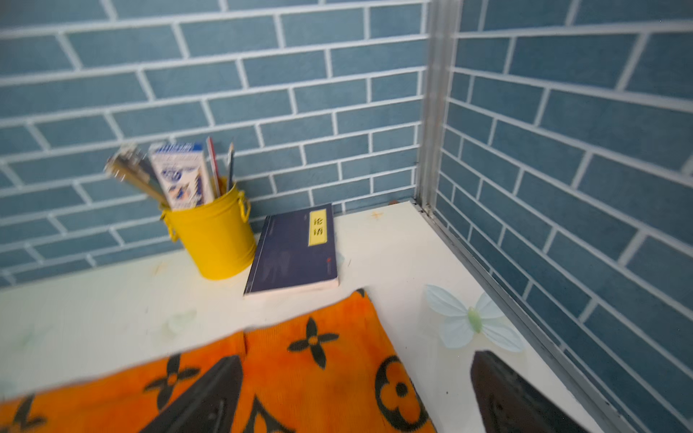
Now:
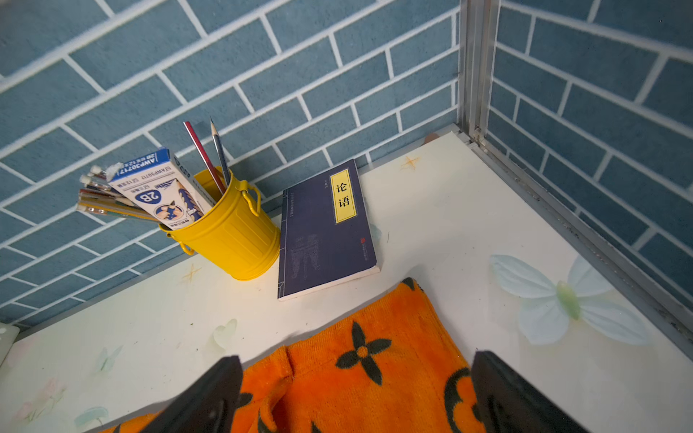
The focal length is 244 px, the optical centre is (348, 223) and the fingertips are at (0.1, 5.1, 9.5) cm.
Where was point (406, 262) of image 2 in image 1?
[360, 282]
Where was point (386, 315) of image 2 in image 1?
[338, 315]
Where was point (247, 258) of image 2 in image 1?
[223, 257]
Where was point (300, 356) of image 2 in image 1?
[255, 340]
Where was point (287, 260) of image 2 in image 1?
[259, 267]
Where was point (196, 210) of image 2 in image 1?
[201, 198]
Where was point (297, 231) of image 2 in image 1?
[272, 247]
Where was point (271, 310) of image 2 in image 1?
[233, 306]
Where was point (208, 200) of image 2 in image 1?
[213, 193]
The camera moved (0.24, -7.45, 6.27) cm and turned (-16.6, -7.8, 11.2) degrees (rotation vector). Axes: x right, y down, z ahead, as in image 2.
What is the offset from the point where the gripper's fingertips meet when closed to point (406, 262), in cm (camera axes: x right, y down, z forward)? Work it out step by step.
Match in image 1: (360, 282)
Lens distortion: small
Without the rotation = (360, 282) rotated by (16.6, 7.8, -11.2) degrees = (397, 204)
Shift in y = 204 - 262 = -58 px
Pixels from centre = 204 - 223 = -19 px
Depth = (focal length × move down - pixels from centre × move ahead) / shift = (244 × (-7.45) - (-19) × 6.27) / (-58) = (-1817.8 - (-119.13)) / (-58) = -1698.67 / (-58) = 29.3 cm
Right of the camera ≈ 7.0 cm
Down from the camera ≈ 4.4 cm
Offset = (right, down, depth) - fingertips = (7.0, 4.4, 29.3) - (0.1, 5.1, 9.5) = (6.9, -0.7, 19.8) cm
Is that point where the fingertips would close? no
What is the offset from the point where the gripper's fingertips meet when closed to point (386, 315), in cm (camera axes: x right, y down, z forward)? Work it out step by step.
Match in image 1: (338, 315)
Lens distortion: small
Without the rotation = (338, 315) rotated by (16.6, 7.8, -11.2) degrees = (381, 238)
Shift in y = 238 - 315 = -77 px
Pixels from centre = 238 - 223 = 15 px
Depth = (focal length × move down - pixels from centre × move ahead) / shift = (244 × (-7.45) - 15 × 6.27) / (-77) = (-1817.8 - 94.05) / (-77) = -1911.85 / (-77) = 24.8 cm
Right of the camera ≈ 3.8 cm
Down from the camera ≈ 8.8 cm
Offset = (right, down, depth) - fingertips = (3.8, 8.8, 24.8) - (0.1, 5.1, 9.5) = (3.7, 3.7, 15.3) cm
Is that point where the fingertips would close? no
